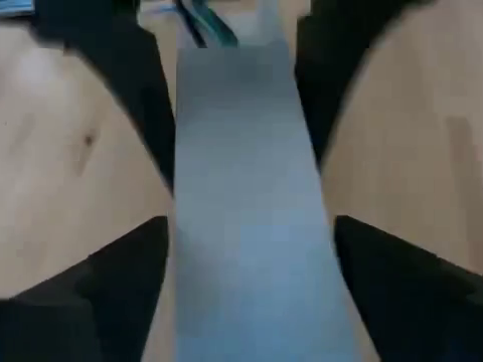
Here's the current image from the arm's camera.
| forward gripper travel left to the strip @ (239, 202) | 0.6 cm |
